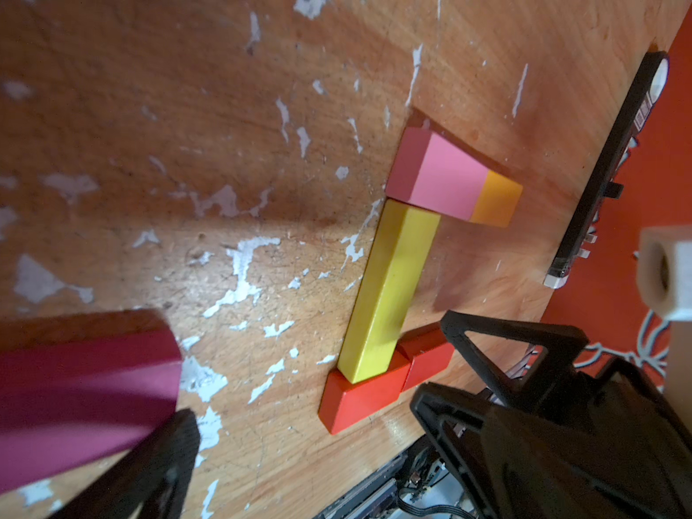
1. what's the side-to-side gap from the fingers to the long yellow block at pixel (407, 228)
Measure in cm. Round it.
It's 3 cm to the right.
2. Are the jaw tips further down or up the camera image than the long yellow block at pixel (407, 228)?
The jaw tips are further down in the camera image.
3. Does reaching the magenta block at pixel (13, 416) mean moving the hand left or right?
I'd say left.
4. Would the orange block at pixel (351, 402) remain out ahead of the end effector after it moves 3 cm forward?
Yep.
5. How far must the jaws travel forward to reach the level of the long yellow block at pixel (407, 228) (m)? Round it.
Roughly 0.06 m ahead of the tips.
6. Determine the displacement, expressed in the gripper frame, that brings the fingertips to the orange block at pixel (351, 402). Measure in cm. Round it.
Move 1 cm to the right, 5 cm down and 5 cm forward.
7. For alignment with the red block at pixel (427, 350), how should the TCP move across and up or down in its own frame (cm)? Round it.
Aligning the claw with the red block at pixel (427, 350) in the gripper frame takes 6 cm to the right and 6 cm down.
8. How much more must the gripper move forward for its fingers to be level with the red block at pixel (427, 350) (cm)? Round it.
Around 9 cm forward.
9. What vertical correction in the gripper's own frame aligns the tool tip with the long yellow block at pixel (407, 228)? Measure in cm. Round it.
Shift 4 cm up.
